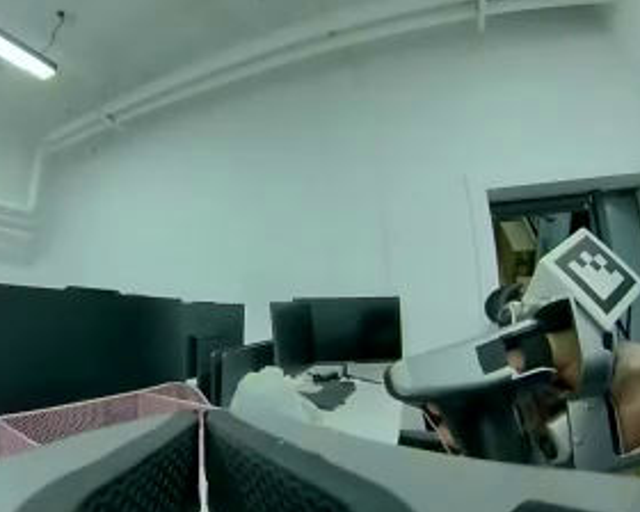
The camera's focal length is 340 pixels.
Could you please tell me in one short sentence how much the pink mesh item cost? I'm sorry, but I can't tell its price from a photo.
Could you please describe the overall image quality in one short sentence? The image is somewhat soft and grainy, with a cool greenish tint.
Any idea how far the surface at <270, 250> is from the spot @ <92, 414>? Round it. 193 cm
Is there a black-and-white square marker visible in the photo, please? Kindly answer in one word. Yes
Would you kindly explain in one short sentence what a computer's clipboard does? It temporarily holds copied or cut data so that it can be pasted elsewhere.
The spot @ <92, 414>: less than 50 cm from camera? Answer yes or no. Yes
